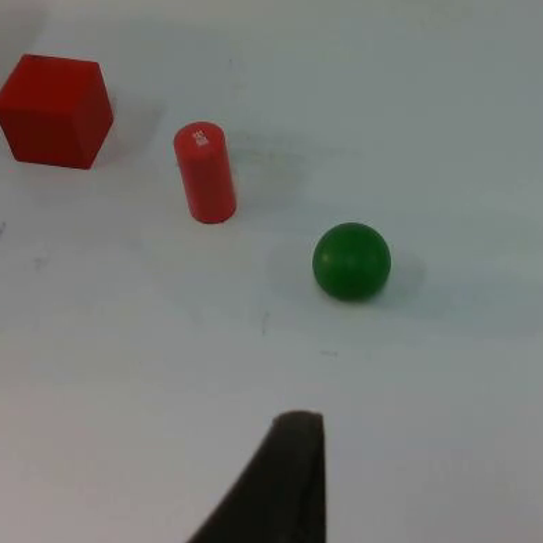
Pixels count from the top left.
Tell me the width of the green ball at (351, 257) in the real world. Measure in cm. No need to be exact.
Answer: Around 4 cm across.
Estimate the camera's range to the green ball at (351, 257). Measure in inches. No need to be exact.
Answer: Maybe 18 in.
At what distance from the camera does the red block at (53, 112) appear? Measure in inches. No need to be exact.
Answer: The camera is 20 in from the red block at (53, 112).
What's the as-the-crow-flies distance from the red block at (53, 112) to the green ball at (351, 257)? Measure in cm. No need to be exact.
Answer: 20 cm or so.
